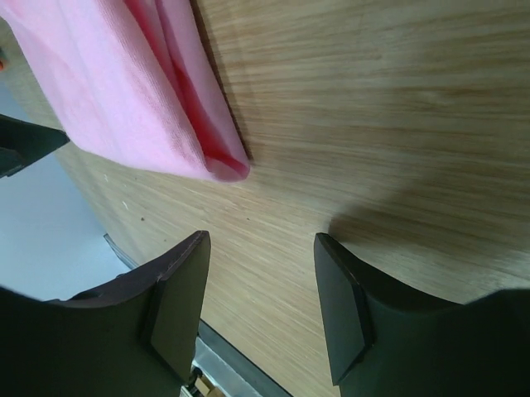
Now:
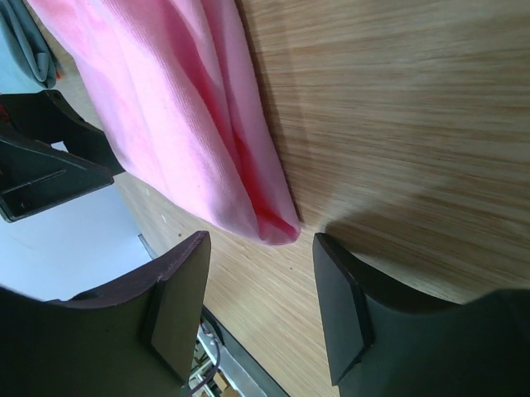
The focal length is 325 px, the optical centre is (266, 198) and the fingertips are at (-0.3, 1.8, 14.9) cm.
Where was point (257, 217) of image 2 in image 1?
[204, 153]
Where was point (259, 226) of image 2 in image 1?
[206, 159]
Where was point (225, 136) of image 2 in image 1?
[161, 57]
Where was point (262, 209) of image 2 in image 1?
[209, 146]
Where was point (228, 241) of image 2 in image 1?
[188, 209]
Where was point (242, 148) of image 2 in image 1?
[182, 79]
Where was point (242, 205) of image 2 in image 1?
[185, 134]
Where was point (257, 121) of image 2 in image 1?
[195, 48]
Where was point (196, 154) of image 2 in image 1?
[133, 77]
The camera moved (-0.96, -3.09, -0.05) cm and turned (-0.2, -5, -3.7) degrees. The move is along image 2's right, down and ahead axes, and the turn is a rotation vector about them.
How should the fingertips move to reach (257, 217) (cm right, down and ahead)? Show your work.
In image 1: (204, 153)
Lens distortion: small
With the camera's turn undone = (204, 153) rotated by (0.2, 5, 3.7) degrees = (236, 149)
Shift in y = 149 − 217 = -68 px
Pixels from centre = 149 − 198 = -49 px
Depth = (focal length × move down − pixels from centre × move ahead) ÷ shift = (325 × (-3.09) − (-49) × (-0.05)) ÷ (-68) = (-1004.25 − 2.45) ÷ (-68) = -1006.7 ÷ (-68) = 14.8 cm
Right of the camera = (x − centre x) × depth ÷ focal length = (257 − 266) × 14.8 ÷ 325 = -0.4 cm
Down from the camera = (y − centre y) × depth ÷ focal length = (217 − 198) × 14.8 ÷ 325 = 0.9 cm
From the fingertips = (right, down, depth) − fingertips = (-0.4, 0.9, 14.8) − (-0.3, 1.8, 14.9) = (-0.1, -0.9, -0.1) cm
If I closed now, would that point be between the fingertips? maybe
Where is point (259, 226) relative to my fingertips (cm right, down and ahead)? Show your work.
In image 1: (206, 159)
Lens distortion: small
With the camera's turn undone = (206, 159) rotated by (0.2, 5, 3.7) degrees = (238, 155)
Shift in y = 155 − 226 = -71 px
Pixels from centre = 155 − 198 = -43 px
Depth = (focal length × move down − pixels from centre × move ahead) ÷ shift = (325 × (-3.09) − (-43) × (-0.05)) ÷ (-71) = (-1004.25 − 2.15) ÷ (-71) = -1006.4 ÷ (-71) = 14.2 cm
Right of the camera = (x − centre x) × depth ÷ focal length = (259 − 266) × 14.2 ÷ 325 = -0.3 cm
Down from the camera = (y − centre y) × depth ÷ focal length = (226 − 198) × 14.2 ÷ 325 = 1.2 cm
From the fingertips = (right, down, depth) − fingertips = (-0.3, 1.2, 14.2) − (-0.3, 1.8, 14.9) = (0.0, -0.6, -0.7) cm
If I closed now, would that point be between the fingertips? maybe
